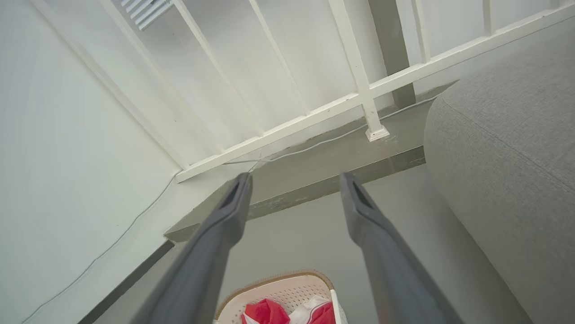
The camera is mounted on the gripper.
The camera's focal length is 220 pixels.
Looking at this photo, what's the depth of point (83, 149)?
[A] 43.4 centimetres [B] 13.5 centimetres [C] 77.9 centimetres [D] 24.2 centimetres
C
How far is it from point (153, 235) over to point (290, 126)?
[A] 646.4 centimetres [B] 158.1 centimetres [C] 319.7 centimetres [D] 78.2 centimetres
D
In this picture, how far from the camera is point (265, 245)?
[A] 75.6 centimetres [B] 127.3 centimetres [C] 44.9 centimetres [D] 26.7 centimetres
A
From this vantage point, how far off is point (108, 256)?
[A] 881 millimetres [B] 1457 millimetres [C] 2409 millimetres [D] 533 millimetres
A
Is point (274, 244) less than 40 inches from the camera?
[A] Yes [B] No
A
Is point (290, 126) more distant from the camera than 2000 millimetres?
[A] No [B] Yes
A
